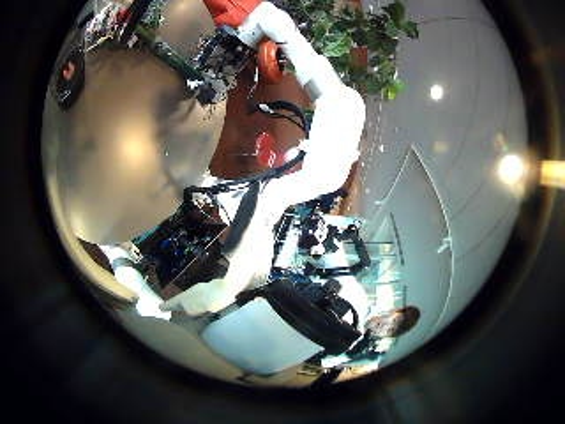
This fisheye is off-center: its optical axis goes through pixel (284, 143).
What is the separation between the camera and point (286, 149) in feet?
12.226

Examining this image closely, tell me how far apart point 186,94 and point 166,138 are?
0.166 meters

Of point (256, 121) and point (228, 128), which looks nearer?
point (228, 128)

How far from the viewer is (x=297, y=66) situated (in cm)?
30.1

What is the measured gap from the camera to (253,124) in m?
2.149

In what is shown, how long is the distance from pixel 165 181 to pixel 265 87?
2468mm

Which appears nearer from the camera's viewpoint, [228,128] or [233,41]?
[233,41]

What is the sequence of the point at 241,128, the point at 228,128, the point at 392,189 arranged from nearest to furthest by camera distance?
the point at 228,128 < the point at 241,128 < the point at 392,189

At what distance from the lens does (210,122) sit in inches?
19.69

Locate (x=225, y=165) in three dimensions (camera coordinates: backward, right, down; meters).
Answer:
(-1.570, -0.742, 0.266)

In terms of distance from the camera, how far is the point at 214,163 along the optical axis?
1413mm

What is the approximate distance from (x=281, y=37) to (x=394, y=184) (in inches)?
154.73

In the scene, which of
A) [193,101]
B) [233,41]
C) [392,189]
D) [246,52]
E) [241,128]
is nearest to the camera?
[233,41]

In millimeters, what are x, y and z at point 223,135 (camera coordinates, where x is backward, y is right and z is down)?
(-1536, -746, -105)

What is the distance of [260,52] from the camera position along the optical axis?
158.8 cm

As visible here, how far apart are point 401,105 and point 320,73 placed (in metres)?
3.700

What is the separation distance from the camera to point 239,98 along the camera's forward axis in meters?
1.783

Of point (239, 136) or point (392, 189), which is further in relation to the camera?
point (392, 189)

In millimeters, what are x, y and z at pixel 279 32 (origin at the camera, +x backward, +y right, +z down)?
(-264, -12, -269)

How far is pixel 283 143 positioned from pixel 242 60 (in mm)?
3079

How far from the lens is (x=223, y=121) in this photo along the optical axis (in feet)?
1.856

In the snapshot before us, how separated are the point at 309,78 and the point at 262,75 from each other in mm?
1728

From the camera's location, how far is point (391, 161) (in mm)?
3066
